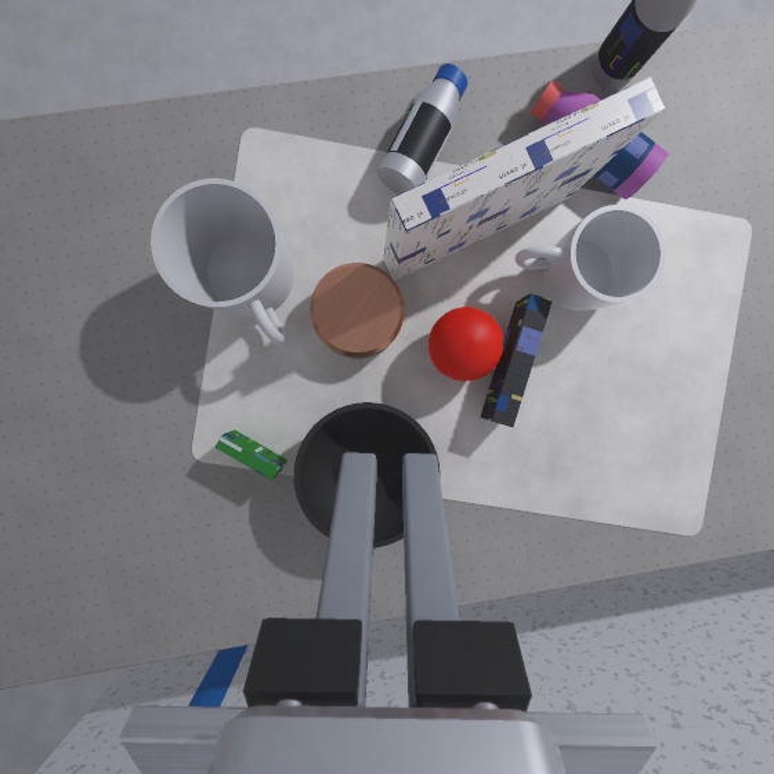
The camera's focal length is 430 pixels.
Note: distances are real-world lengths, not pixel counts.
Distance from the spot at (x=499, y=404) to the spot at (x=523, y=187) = 6.9 inches
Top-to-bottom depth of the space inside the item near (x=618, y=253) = 2.5 inches
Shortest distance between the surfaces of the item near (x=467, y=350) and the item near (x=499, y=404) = 0.3 inches
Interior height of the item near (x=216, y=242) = 3.3 inches
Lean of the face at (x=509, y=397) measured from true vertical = 90°
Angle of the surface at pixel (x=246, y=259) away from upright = 90°
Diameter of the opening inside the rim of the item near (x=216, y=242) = 3.4 inches
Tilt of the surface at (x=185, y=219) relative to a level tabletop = 87°
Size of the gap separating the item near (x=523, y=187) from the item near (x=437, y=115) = 1.4 inches
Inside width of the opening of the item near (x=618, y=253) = 2.8 inches
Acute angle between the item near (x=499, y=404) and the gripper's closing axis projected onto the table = 73°
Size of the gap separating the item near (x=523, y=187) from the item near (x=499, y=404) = 2.7 inches
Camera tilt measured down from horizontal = 87°
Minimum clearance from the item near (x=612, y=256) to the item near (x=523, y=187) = 1.2 inches
